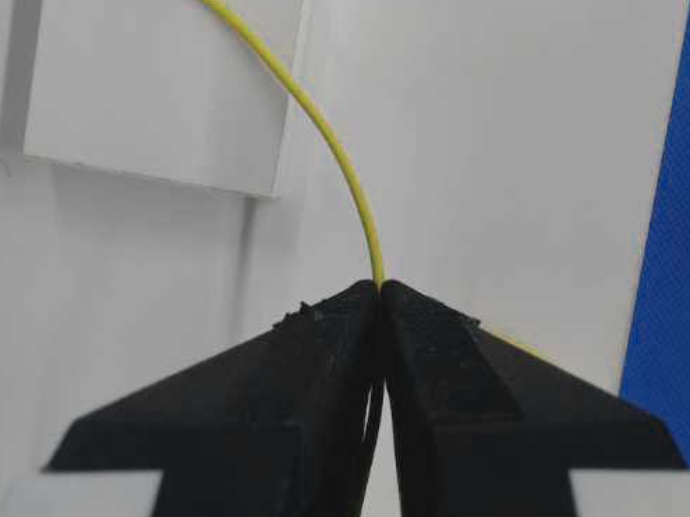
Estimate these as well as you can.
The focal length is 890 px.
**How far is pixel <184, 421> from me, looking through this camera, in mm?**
79

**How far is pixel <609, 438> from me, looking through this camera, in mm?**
75

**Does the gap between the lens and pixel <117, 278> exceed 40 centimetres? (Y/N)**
N

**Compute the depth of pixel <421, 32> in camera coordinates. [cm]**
21

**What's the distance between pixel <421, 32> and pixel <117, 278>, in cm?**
9

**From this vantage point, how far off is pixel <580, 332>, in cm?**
22

